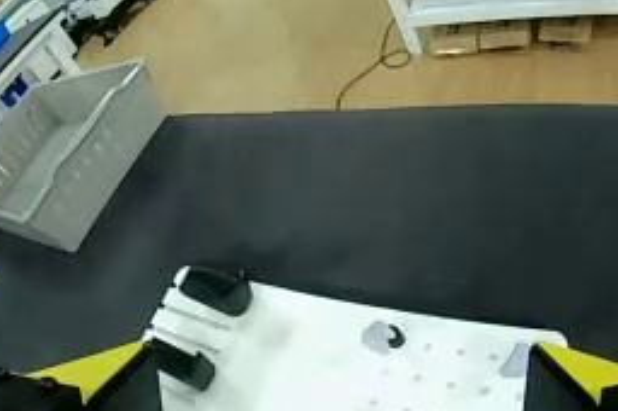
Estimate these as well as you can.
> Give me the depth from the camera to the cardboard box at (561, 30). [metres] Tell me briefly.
1.55 metres.
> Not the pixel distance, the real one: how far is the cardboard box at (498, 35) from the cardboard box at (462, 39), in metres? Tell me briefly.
Around 0.13 metres.
